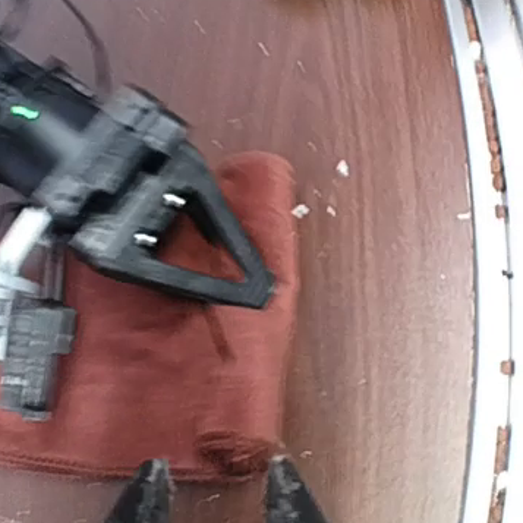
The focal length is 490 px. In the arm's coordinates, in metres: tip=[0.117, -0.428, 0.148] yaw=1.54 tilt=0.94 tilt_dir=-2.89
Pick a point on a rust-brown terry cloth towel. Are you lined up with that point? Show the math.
Rust-brown terry cloth towel: pixel (176, 380)
Where the gripper would land, going straight down: (315, 465)
Offset right in the picture: about -0.064 m
Offset up in the picture: about 0.043 m
Picture right, in the arm's axes = (cos(yaw), sin(yaw)) = (cos(1.54), sin(1.54)) = (0.031, 1.000)
Picture up, in the arm's axes = (-sin(yaw), cos(yaw)) = (-1.000, 0.031)
Move = offset right * picture right + offset up * picture up = -0.064 * (0.031, 1.000) + 0.043 * (-1.000, 0.031) = (-0.045, -0.063) m
New position = tip + move = (0.117, -0.428) + (-0.045, -0.063) = (0.072, -0.491) m
Distance to move = sqrt((-0.045)^2 + (-0.063)^2) = 0.077 m
Lined up (within 0.02 m)? 0.077 >= 0.02, so no
